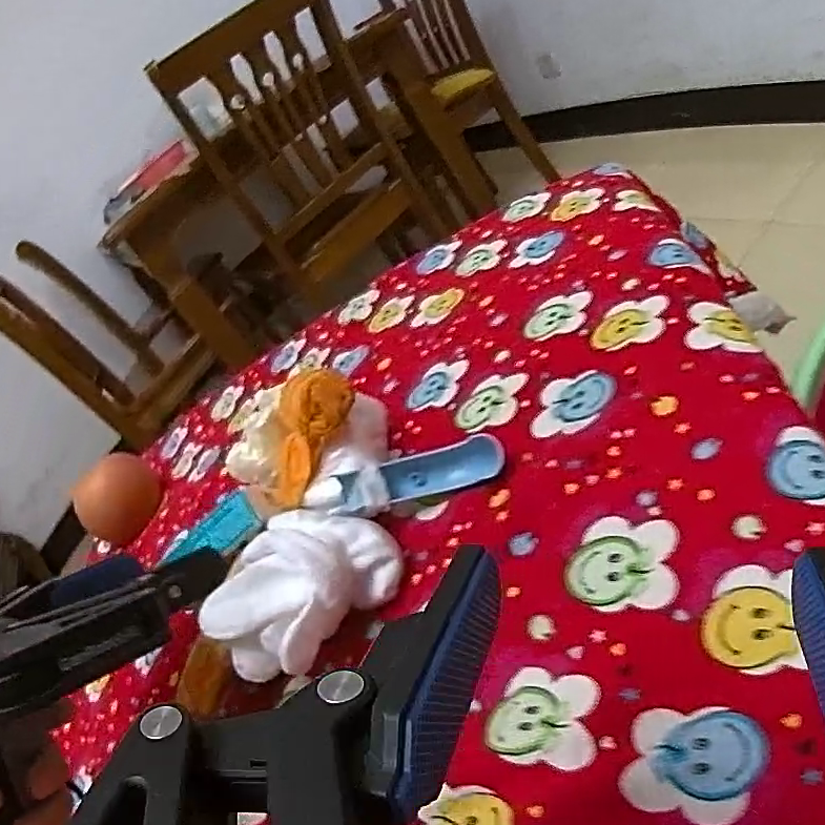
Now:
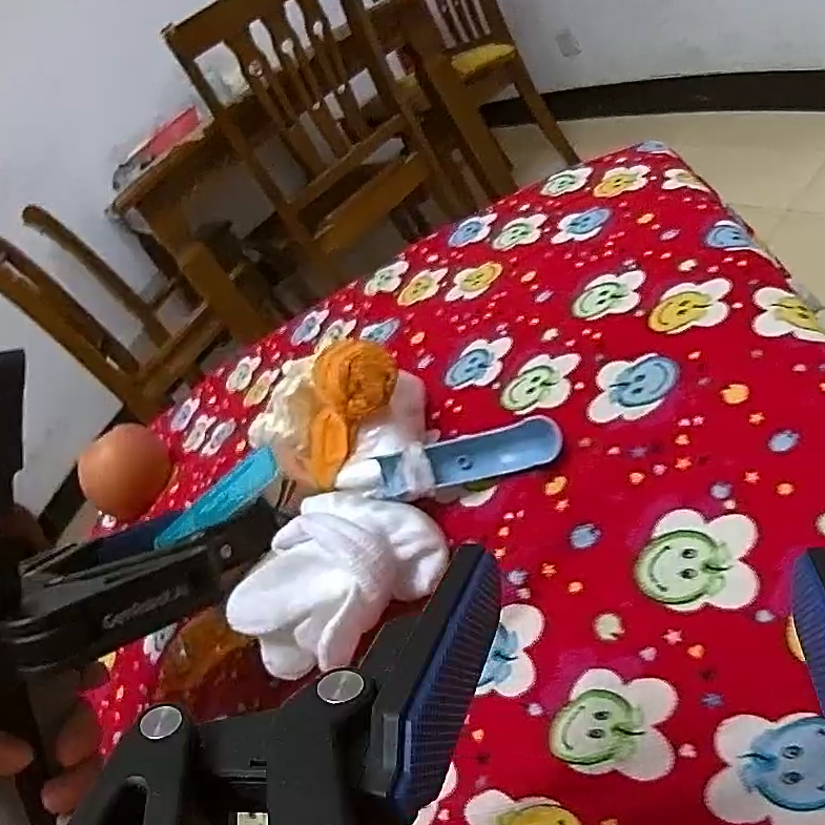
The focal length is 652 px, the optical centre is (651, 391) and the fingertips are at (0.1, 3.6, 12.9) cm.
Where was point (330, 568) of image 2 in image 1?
[291, 578]
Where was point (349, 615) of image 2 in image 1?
[308, 621]
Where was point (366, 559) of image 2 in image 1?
[324, 569]
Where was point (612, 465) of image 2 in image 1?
[549, 477]
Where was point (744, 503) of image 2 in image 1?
[667, 509]
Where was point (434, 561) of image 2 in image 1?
[388, 570]
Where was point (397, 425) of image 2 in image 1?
[359, 446]
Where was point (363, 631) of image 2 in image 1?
[324, 636]
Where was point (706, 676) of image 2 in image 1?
[626, 672]
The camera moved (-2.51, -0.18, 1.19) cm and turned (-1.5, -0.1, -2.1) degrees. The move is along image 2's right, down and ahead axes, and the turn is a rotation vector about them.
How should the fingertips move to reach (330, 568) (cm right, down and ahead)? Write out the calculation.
Same point in image 1: (291, 578)
Lens distortion: too large to triangulate
Depth by eye ~ 19.0 cm
Right of the camera ~ -10.6 cm
Down from the camera ~ 5.8 cm
From the fingertips = (right, down, depth) - fingertips = (-10.6, 5.8, 19.0) - (0.1, 3.6, 12.9) = (-10.7, 2.2, 6.1) cm
Between the fingers? no
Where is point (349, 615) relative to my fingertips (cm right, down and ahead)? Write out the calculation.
Same point in image 1: (308, 621)
Lens distortion: too large to triangulate
Depth by eye ~ 18.5 cm
Right of the camera ~ -9.8 cm
Down from the camera ~ 7.2 cm
From the fingertips = (right, down, depth) - fingertips = (-9.8, 7.2, 18.5) - (0.1, 3.6, 12.9) = (-9.9, 3.6, 5.6) cm
Between the fingers? no
